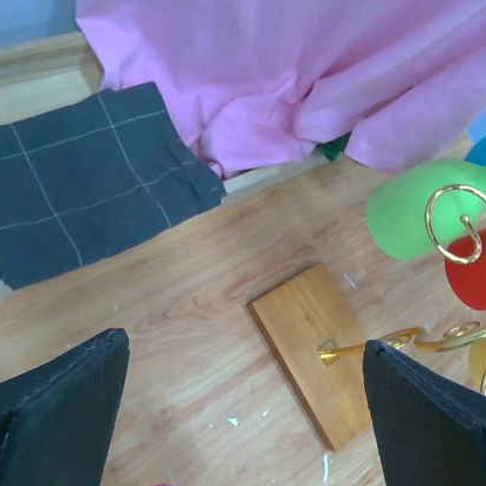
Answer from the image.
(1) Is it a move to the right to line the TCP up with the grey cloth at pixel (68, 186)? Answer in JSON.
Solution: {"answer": false}
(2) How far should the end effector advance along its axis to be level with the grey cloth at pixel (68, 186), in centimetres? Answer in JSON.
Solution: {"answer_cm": 30.1}
